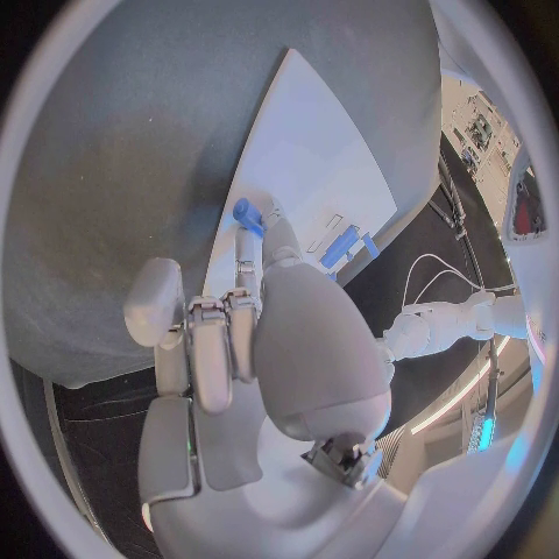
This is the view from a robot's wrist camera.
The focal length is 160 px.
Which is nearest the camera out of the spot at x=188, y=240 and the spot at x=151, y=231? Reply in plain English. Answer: Checking the spot at x=188, y=240 against the spot at x=151, y=231, the one with less depth is the spot at x=151, y=231.
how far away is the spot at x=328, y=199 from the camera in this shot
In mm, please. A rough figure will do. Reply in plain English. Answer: Along the camera's viewing axis, the spot at x=328, y=199 is 148 mm out.
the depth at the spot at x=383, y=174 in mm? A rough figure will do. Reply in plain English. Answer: The z-distance from the camera to the spot at x=383, y=174 is 157 mm.
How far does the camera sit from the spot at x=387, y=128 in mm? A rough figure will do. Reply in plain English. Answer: The image puts the spot at x=387, y=128 at a depth of 103 mm.
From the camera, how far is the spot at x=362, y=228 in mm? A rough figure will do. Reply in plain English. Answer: The spot at x=362, y=228 is at a depth of 255 mm.
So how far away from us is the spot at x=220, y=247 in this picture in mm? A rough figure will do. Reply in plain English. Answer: The distance between the camera and the spot at x=220, y=247 comes out to 129 mm.
